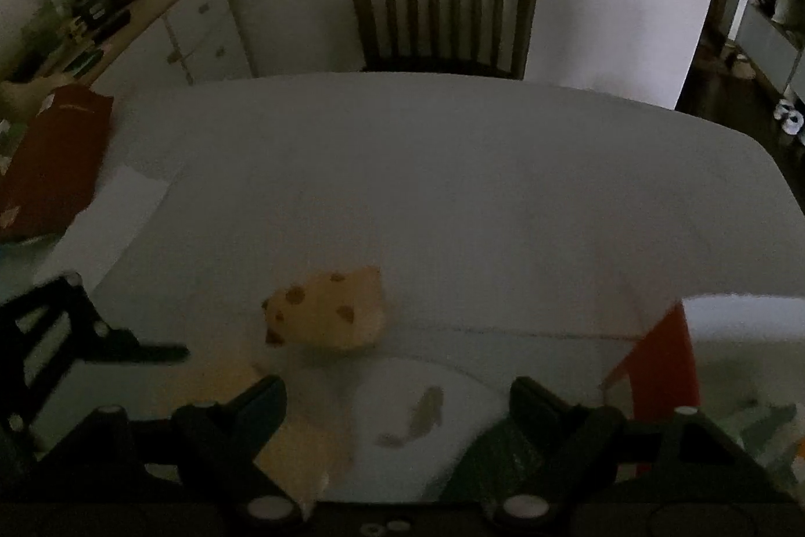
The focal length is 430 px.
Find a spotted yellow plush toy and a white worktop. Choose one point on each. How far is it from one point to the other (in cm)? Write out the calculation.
Spotted yellow plush toy: pixel (327, 315), depth ≈ 22.7 cm
White worktop: pixel (467, 188), depth ≈ 32.5 cm
Offset in the image plane ≈ 12.7 cm
Depth offset = 32.5 - 22.7 = 9.8 cm
Distance = sqrt(offset in the image plane^2 + depth offset^2) = sqrt(12.7^2 + 9.8^2) = 16.0 cm
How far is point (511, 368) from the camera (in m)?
0.251
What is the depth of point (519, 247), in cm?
29.7
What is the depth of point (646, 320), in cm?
26.4
